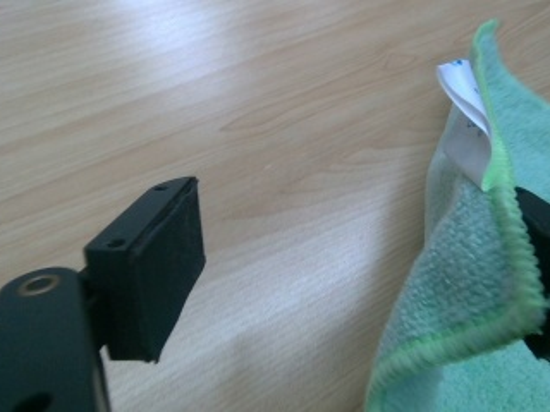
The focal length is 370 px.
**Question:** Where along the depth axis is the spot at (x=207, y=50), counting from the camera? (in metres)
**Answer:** I'd say 0.258 metres.

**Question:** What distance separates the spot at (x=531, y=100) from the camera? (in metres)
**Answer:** Close to 0.241 metres.

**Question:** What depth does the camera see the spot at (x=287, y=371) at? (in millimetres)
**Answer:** The spot at (x=287, y=371) sits about 157 millimetres away.

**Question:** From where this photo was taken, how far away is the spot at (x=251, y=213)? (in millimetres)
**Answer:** Around 195 millimetres.

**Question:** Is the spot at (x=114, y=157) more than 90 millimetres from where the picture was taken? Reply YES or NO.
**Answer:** YES

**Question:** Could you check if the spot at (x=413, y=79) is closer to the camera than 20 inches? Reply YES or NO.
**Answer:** YES

